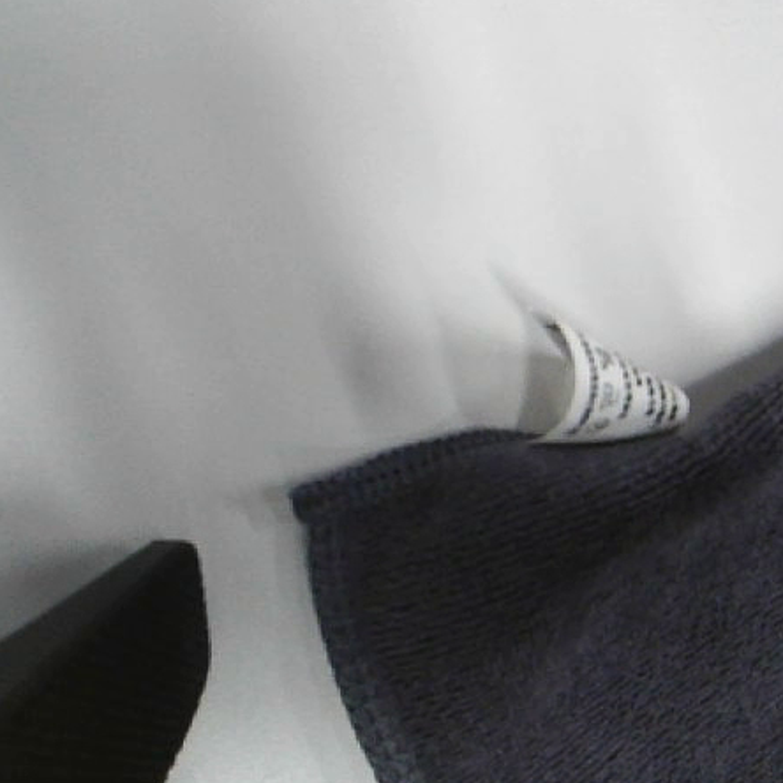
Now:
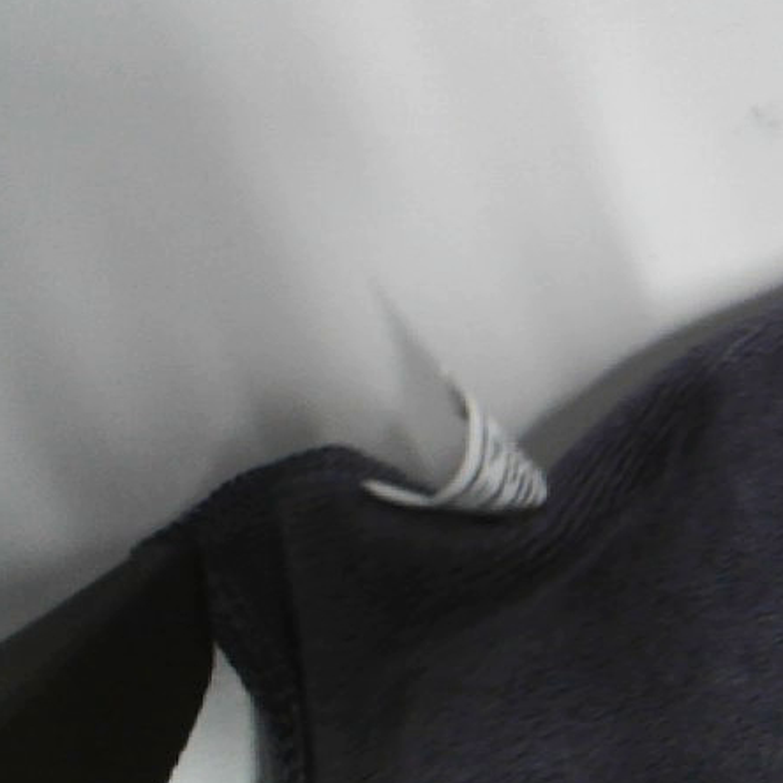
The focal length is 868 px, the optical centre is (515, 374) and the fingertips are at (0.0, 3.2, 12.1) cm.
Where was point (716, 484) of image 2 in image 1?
out of view
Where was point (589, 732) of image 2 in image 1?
[767, 685]
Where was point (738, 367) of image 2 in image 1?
out of view
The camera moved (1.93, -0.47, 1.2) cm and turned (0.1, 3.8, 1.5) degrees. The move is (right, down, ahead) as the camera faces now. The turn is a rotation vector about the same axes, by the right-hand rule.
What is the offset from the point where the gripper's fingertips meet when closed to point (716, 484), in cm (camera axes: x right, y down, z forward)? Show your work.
Same point in image 1: out of view, so can't triangulate
Depth by eye ≈ 15.4 cm
Right of the camera = (x - centre x) × depth / focal length = (716 - 515) × 15.4 / 868 = 3.6 cm
Down from the camera = (y - centre y) × depth / focal length = (484 - 374) × 15.4 / 868 = 2.0 cm
Offset = (right, down, depth) - fingertips = (3.6, 2.0, 15.4) - (0.0, 3.2, 12.1) = (3.6, -1.2, 3.3) cm
Would the fingertips close on that exact spot? no
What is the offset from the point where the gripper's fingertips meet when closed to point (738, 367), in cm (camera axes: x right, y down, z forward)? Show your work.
Same point in image 1: out of view, so can't triangulate
Depth by eye ≈ 15.6 cm
Right of the camera = (x - centre x) × depth / focal length = (738 - 515) × 15.6 / 868 = 4.0 cm
Down from the camera = (y - centre y) × depth / focal length = (367 - 374) × 15.6 / 868 = -0.1 cm
Offset = (right, down, depth) - fingertips = (4.0, -0.1, 15.6) - (0.0, 3.2, 12.1) = (4.0, -3.3, 3.5) cm
Would the fingertips close on that exact spot? no
